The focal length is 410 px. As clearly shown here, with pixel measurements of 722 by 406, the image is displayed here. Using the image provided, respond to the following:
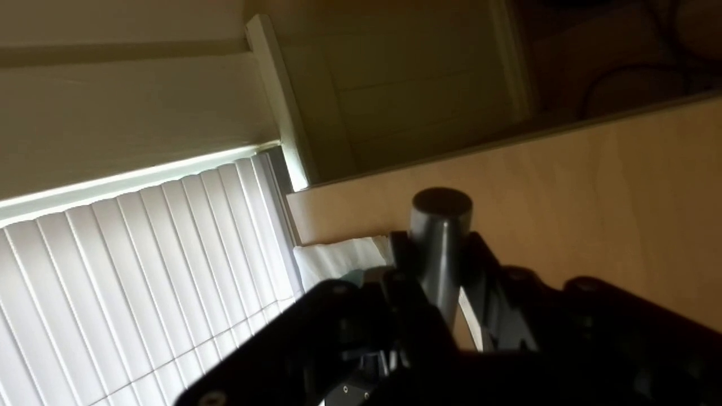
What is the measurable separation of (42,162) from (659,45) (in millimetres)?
977

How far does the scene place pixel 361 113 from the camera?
2.038ft

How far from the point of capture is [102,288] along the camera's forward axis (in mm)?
394

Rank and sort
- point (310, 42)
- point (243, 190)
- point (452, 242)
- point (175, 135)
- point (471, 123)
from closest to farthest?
1. point (452, 242)
2. point (175, 135)
3. point (243, 190)
4. point (310, 42)
5. point (471, 123)

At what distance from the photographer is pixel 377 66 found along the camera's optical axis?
657mm

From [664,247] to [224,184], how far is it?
0.414 m

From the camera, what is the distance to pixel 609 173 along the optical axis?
0.240m

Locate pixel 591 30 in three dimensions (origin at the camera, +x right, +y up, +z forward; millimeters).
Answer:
(473, 365, 861)

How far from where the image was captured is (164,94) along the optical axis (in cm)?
41.8

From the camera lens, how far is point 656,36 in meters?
0.786

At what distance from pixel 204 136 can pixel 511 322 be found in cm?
40.9

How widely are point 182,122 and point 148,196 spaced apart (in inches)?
3.31

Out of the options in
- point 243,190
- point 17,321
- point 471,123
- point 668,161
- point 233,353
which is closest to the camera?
point 233,353

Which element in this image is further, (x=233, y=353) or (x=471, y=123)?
(x=471, y=123)

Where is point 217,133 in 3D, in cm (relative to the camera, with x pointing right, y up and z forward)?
(-16.0, 7.9, 45.3)

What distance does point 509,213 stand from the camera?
0.966 feet

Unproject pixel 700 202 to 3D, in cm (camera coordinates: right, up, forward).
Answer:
(17.4, 0.2, 21.4)

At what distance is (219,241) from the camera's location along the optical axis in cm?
47.1

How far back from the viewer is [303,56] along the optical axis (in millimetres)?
557

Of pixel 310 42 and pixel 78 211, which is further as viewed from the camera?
pixel 310 42

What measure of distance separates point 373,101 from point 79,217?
1.371ft

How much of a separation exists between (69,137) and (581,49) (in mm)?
932

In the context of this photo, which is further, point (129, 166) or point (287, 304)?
point (287, 304)
